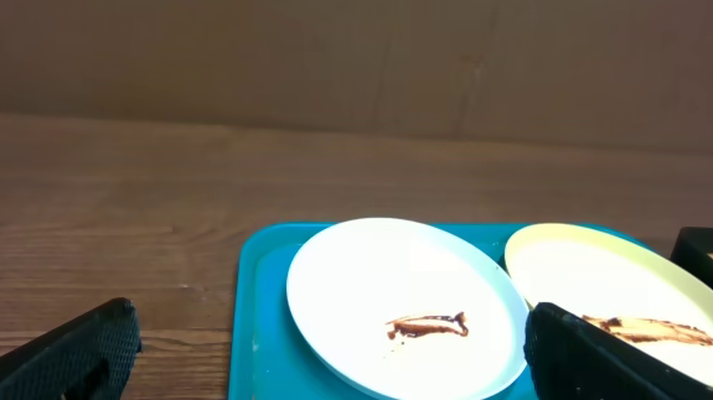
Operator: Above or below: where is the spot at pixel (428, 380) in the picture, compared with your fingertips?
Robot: Below.
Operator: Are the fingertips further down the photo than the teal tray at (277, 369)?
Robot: No.
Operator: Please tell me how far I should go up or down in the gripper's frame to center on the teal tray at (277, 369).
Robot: 15.7 centimetres down.
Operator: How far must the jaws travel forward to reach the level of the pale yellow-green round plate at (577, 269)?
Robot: Approx. 23.7 centimetres.
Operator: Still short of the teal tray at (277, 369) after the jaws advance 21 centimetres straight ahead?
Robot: No.
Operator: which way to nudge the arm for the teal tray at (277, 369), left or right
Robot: Left.
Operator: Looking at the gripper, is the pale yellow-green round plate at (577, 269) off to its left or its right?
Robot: Right.
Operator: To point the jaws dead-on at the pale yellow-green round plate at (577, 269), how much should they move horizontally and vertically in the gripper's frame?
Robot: 23.6 centimetres right, 17.6 centimetres down.
